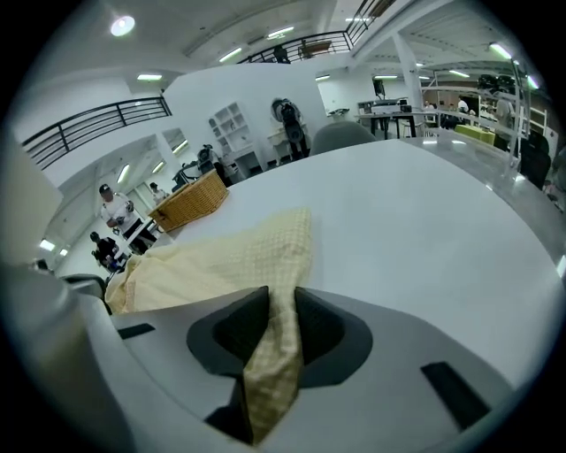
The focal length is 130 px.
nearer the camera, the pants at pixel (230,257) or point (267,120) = the pants at pixel (230,257)
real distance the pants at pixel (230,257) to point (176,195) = 39 centimetres
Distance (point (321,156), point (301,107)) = 339 centimetres
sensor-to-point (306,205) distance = 22 centimetres
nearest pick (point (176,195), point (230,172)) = point (176,195)
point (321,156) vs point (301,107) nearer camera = point (321,156)
